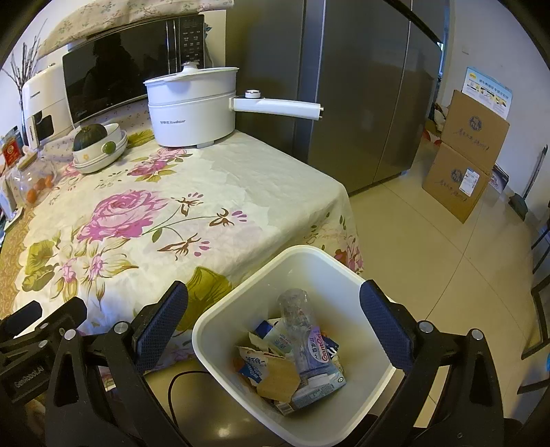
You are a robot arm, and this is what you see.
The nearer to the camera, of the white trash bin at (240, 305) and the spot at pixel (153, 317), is the spot at pixel (153, 317).
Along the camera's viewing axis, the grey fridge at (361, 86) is 0.456 metres out.
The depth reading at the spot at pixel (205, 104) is 0.371 metres.
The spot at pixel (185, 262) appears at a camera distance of 0.220 metres.
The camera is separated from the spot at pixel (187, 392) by 0.333 metres.
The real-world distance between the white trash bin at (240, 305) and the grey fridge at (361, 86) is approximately 0.597 metres.
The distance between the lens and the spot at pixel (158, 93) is 0.328 metres.
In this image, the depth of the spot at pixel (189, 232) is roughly 0.253 metres.
